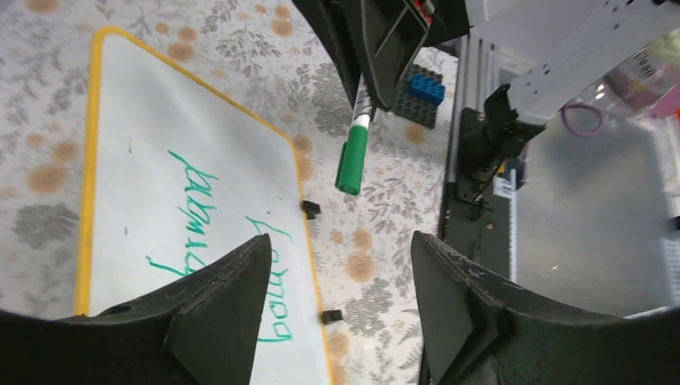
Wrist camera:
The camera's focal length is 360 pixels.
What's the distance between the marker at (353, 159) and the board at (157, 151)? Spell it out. One hundred ninety millimetres.
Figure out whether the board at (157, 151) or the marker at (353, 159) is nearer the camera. The marker.
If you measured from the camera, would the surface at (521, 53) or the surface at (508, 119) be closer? The surface at (508, 119).
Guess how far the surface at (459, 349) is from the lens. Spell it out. Eighty-seven millimetres.
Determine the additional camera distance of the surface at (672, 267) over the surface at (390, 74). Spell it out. Four hundred thirty-nine millimetres.
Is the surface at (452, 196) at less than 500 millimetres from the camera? No.
